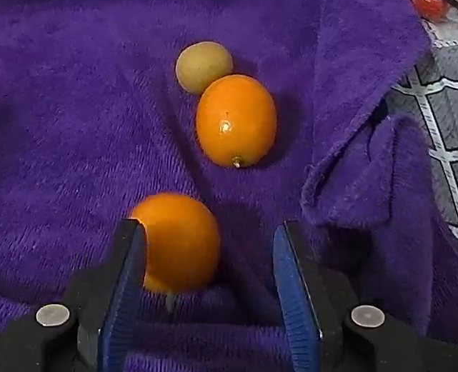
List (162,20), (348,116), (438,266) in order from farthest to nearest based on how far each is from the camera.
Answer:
1. (162,20)
2. (348,116)
3. (438,266)

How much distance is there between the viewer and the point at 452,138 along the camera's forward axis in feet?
0.605

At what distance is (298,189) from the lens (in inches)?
6.64

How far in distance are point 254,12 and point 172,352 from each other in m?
0.178

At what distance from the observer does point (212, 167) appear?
17.7 cm

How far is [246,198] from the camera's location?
169mm

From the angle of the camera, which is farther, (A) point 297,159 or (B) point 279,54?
(B) point 279,54

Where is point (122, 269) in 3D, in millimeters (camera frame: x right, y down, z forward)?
(-24, 19, 96)

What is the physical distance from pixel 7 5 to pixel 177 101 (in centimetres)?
14.4

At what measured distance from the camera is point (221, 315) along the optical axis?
143 millimetres

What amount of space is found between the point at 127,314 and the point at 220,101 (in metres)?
0.096

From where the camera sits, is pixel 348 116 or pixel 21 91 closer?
pixel 348 116

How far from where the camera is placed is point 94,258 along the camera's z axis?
15.7 centimetres

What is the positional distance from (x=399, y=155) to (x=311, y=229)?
4.1cm

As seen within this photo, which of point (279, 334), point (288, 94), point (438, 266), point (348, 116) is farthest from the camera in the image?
point (288, 94)

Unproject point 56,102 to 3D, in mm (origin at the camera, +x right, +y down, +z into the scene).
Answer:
(-84, -39, 200)

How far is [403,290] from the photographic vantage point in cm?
11.9

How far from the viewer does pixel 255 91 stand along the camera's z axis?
16.2cm

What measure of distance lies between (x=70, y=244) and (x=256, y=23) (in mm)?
145

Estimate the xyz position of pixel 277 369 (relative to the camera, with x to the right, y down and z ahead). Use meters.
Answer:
(0.013, 0.050, 0.112)

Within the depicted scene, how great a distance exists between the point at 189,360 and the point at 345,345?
2.01 inches

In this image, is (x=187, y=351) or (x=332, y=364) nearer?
(x=332, y=364)

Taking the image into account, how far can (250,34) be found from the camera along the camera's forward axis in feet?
0.715
